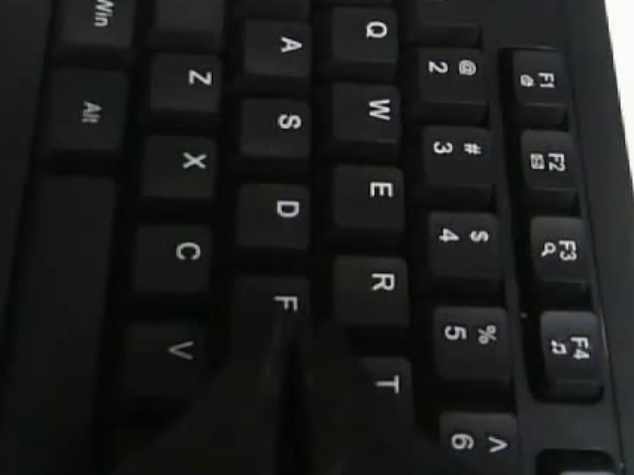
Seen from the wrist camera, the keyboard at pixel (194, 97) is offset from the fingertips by 1.9 cm to the left.
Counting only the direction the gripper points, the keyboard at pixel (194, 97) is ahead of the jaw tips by 4.8 cm.
